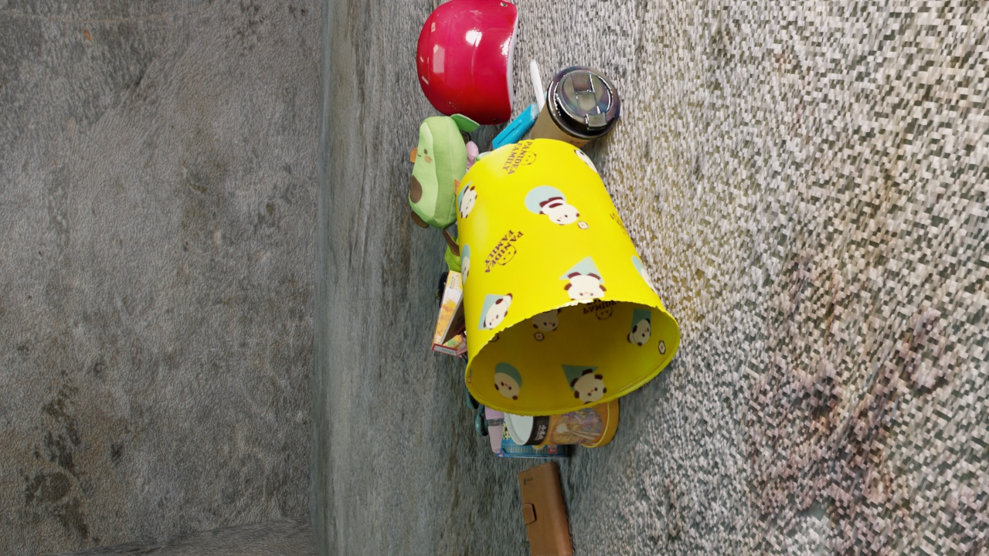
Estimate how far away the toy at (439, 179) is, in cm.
120.3
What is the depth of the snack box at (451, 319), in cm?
119.9
